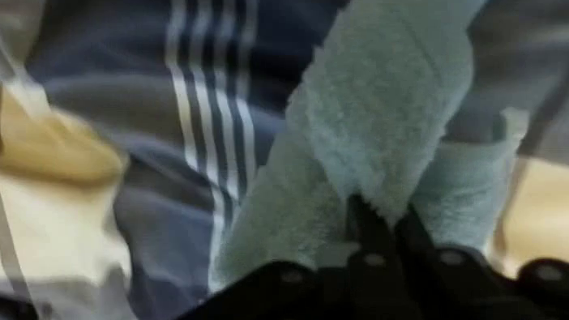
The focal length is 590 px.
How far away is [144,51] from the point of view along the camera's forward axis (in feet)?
0.811

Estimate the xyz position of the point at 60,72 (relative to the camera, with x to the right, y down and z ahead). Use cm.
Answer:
(-9.6, -3.7, 25.3)

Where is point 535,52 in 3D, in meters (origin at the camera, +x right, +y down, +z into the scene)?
(0.100, -0.043, 0.238)

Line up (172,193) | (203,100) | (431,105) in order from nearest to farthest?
(431,105)
(203,100)
(172,193)

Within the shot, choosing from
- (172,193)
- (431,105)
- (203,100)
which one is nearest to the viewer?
(431,105)

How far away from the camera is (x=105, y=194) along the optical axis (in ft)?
0.980

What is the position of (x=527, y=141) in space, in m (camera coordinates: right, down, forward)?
(0.107, -0.008, 0.263)

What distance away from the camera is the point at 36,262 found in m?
0.334

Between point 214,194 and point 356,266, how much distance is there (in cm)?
17.7

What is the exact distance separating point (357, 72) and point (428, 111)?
0.021m

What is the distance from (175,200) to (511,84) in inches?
6.55

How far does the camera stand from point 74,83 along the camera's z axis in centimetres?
25.7

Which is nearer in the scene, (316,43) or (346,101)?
(346,101)

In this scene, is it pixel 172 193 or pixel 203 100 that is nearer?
pixel 203 100

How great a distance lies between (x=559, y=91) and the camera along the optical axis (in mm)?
248

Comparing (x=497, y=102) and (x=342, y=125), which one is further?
(x=497, y=102)

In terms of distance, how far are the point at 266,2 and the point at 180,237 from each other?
0.141m

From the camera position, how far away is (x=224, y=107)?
0.263 metres

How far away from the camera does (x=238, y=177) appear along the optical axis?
28.5 centimetres

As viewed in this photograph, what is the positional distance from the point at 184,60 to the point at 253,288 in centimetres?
15.6

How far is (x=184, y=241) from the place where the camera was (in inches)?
12.46

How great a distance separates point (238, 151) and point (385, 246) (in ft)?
0.495

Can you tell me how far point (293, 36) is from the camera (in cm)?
24.1
